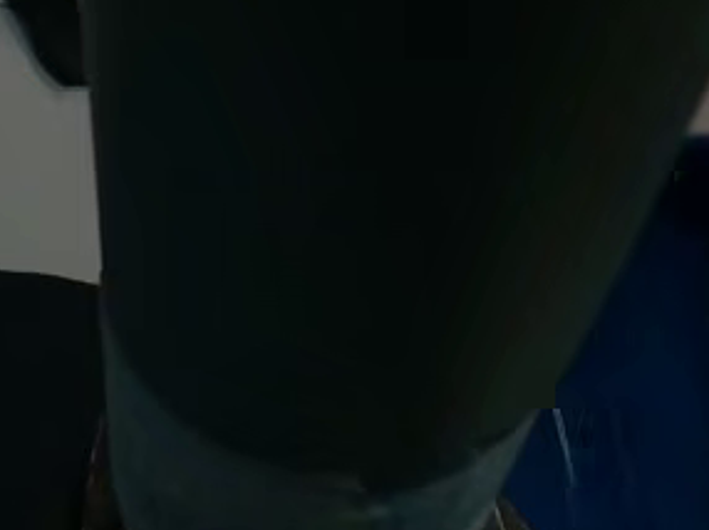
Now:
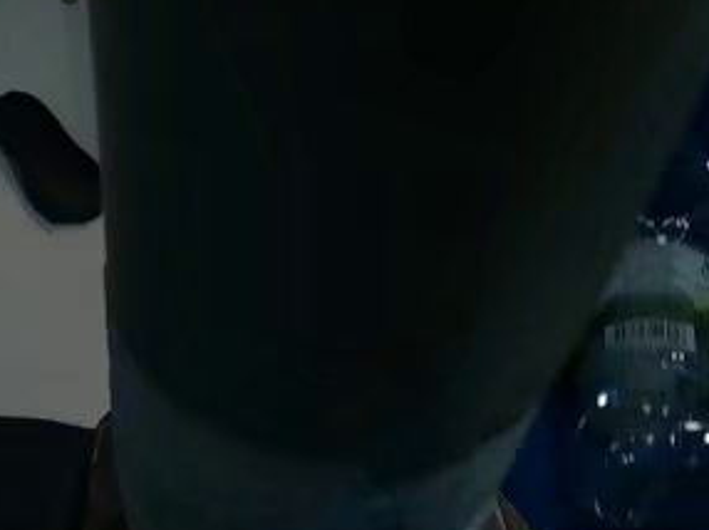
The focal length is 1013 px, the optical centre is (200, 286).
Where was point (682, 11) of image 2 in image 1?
on the gripper
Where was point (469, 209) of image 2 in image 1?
on the gripper
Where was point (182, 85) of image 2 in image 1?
on the gripper
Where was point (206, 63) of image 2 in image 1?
on the gripper
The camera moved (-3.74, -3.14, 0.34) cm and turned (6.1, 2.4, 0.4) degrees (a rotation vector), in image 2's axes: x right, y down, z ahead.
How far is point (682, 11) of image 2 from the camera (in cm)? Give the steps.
Same point in image 1: it moves with the camera, so can't triangulate
Depth by eye ≈ 5.1 cm
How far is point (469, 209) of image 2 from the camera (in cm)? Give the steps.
Same point in image 1: it moves with the camera, so can't triangulate
Depth by eye ≈ 5.7 cm
